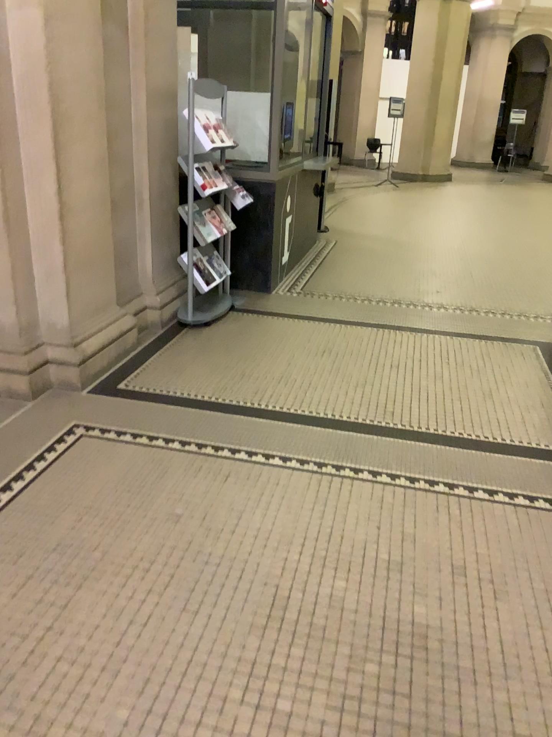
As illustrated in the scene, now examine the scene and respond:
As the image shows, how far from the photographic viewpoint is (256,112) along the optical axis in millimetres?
4949

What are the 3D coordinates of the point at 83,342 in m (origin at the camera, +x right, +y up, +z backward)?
(-1.06, 0.10, -3.37)

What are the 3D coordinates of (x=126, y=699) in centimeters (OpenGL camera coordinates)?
(-39, -89, -160)

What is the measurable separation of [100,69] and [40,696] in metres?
2.93

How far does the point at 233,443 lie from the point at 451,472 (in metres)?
1.00

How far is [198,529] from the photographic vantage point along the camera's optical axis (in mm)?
2262

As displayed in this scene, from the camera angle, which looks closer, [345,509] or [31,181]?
[345,509]

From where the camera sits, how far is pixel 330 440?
2926 millimetres

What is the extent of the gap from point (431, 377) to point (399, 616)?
2.00 metres

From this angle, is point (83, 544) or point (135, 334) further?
point (135, 334)

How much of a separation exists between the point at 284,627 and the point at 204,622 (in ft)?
0.80

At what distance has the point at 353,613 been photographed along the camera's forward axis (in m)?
1.91

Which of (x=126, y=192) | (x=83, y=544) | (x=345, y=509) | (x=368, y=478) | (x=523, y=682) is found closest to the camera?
(x=523, y=682)

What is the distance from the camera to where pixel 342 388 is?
11.4 feet

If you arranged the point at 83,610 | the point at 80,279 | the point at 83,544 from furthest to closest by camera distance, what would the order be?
the point at 80,279
the point at 83,544
the point at 83,610

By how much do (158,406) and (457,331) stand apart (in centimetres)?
243

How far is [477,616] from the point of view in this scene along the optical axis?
1918 millimetres

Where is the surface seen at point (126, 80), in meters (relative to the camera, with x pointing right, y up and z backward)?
(-0.86, 1.62, -3.55)

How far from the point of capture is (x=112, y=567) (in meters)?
2.05

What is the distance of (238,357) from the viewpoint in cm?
385

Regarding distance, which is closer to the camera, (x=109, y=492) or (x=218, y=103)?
(x=109, y=492)

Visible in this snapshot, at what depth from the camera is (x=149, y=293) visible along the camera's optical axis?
4.24 metres

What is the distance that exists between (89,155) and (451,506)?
8.19 feet
